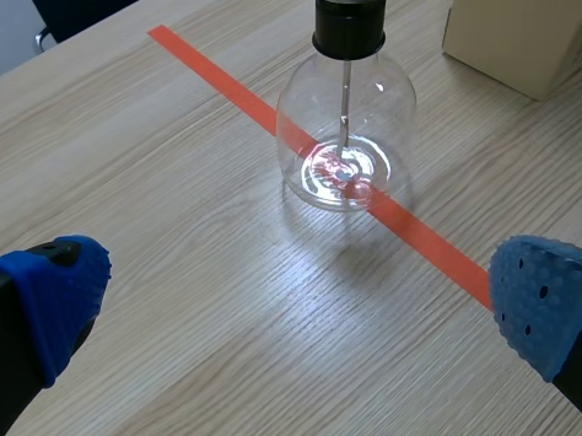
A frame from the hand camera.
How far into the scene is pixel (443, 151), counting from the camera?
35.7 cm
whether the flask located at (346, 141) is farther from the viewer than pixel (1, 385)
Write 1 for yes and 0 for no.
1
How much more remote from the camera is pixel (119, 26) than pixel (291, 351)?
19.1 cm
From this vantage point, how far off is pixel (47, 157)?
39.0 cm
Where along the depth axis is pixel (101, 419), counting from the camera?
27.4 cm
